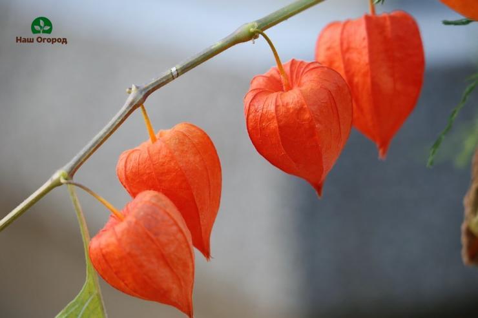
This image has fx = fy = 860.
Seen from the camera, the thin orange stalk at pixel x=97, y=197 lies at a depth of 29.2 centimeters.
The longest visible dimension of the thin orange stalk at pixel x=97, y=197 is 2.5 centimeters.
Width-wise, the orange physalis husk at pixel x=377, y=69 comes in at 4.0 centimeters.
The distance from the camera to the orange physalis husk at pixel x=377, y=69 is 31.7 centimeters.
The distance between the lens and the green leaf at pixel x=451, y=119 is 35.2 centimeters.
